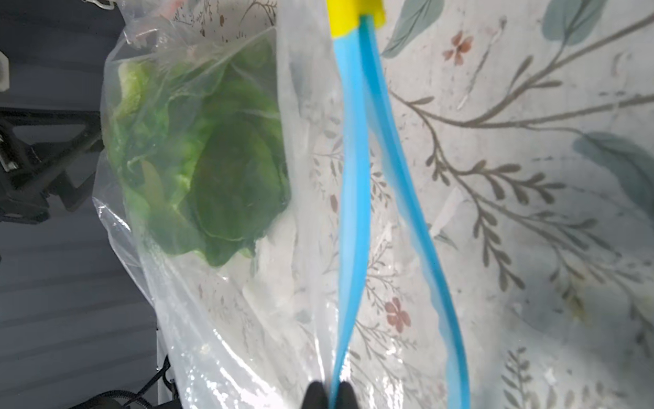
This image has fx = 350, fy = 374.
Input: Point [635, 158] — depth, in millimeters?
Output: About 83 mm.
Input: the depth at point [475, 69], in millimeters?
Output: About 116 mm.
Input: Would you say point [39, 365] is behind point [577, 183], depth-wise, from the camera's view? (yes/no)
Output: Yes.
Input: Estimate the distance that separates point [225, 4] and point [577, 183]. [millimeters]
Output: About 304 mm.
Input: What is the depth value of point [225, 4], in millimeters?
Output: About 304 mm.
